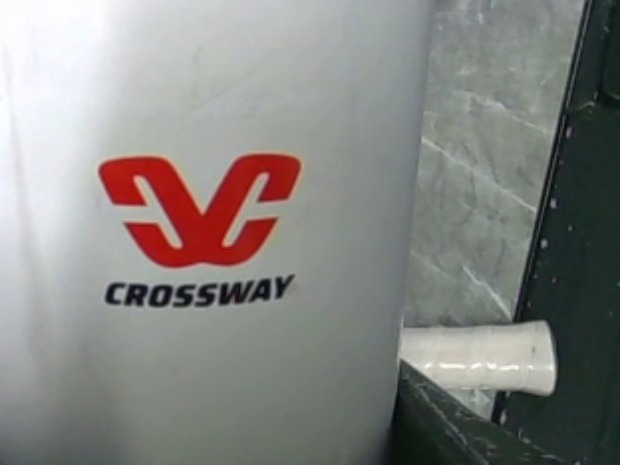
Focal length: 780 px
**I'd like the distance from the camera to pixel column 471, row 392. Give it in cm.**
34.6

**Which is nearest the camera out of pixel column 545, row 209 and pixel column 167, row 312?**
pixel column 167, row 312

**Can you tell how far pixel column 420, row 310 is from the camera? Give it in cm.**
36.3

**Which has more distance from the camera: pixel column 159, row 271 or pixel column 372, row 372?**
pixel column 372, row 372

